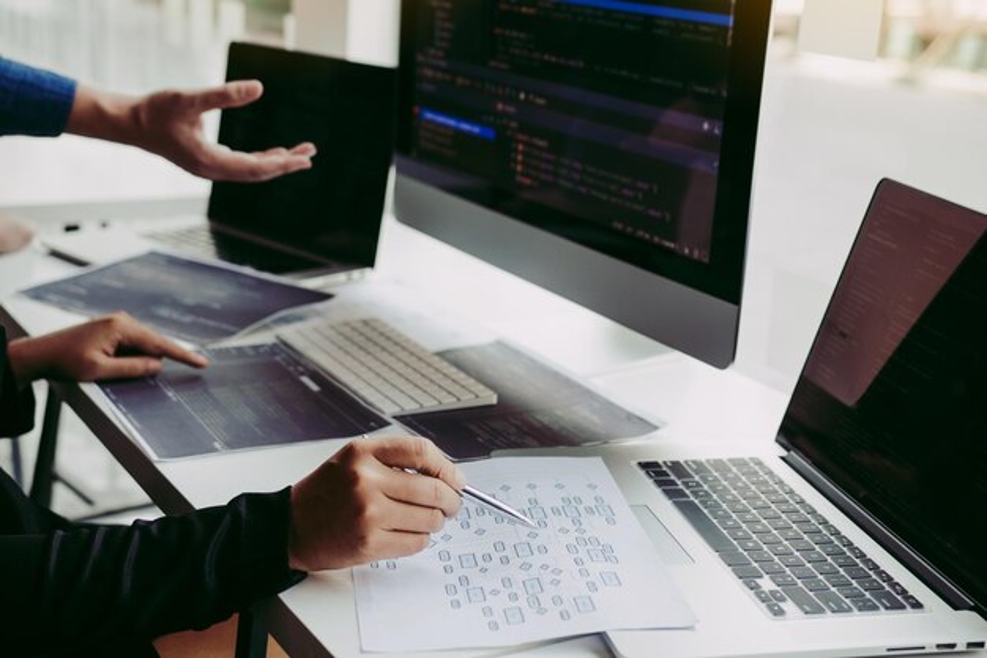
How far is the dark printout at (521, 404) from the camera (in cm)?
118.5
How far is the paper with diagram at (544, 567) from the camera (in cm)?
84.3
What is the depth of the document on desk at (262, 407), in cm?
117.1
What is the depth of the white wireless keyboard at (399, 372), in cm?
127.9
